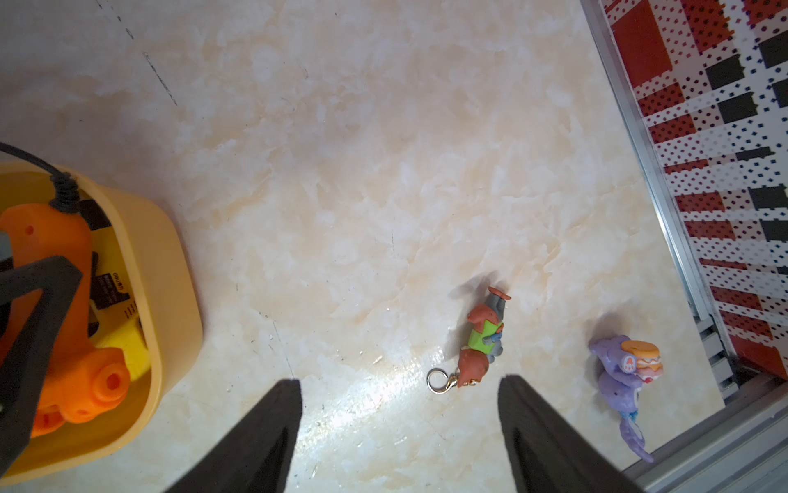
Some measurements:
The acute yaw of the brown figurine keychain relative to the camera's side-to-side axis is 64 degrees.
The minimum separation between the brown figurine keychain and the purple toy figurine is 0.092 meters.
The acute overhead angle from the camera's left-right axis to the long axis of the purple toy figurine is 82 degrees.
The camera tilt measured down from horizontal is 83 degrees.
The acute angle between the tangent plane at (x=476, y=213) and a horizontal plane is 0 degrees.
